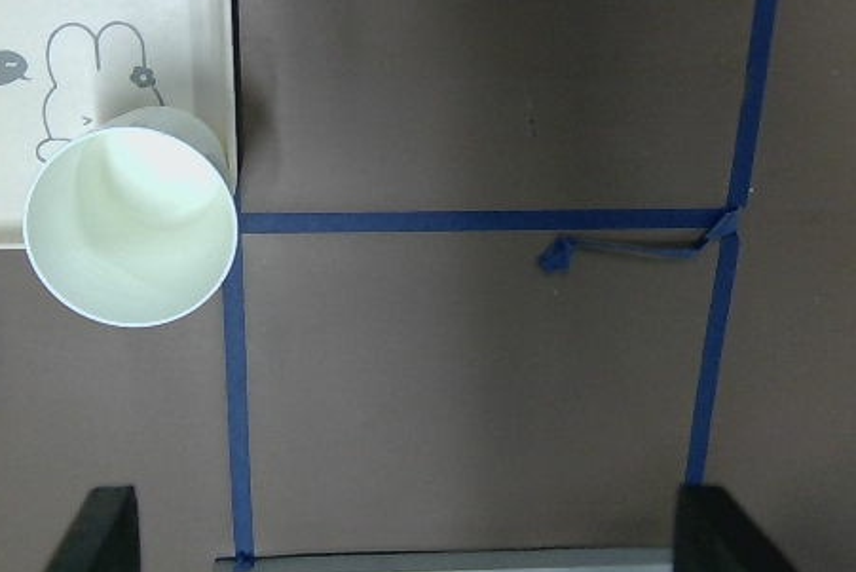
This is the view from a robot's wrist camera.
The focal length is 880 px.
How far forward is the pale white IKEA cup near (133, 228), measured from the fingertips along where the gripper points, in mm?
Around 237 millimetres to go.
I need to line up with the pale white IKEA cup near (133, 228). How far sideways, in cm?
It's 11.0 centimetres left.
